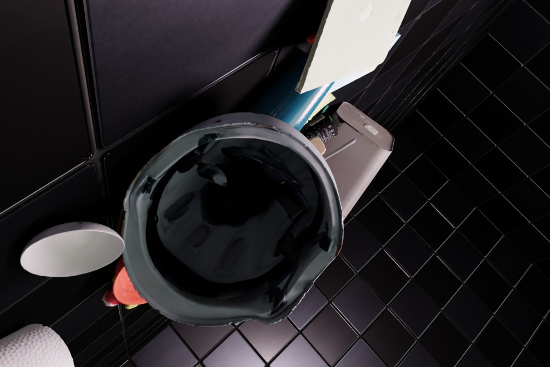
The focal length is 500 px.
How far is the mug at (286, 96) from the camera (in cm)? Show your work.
Opposite edges: (305, 54), (252, 112)
True span ≈ 10.6 cm
Apparent span = √((305 − 252)² + (112 − 54)²) = 79 px
Distance from the camera = focal length × true span ÷ apparent span = 500 × 10.6 ÷ 79 = 67.1 cm
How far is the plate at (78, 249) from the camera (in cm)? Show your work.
Opposite edges: (19, 262), (121, 236)
True span ≈ 11.2 cm
Apparent span = √((121 − 19)² + (262 − 236)²) = 105 px
Distance from the camera = focal length × true span ÷ apparent span = 500 × 11.2 ÷ 105 = 53.3 cm
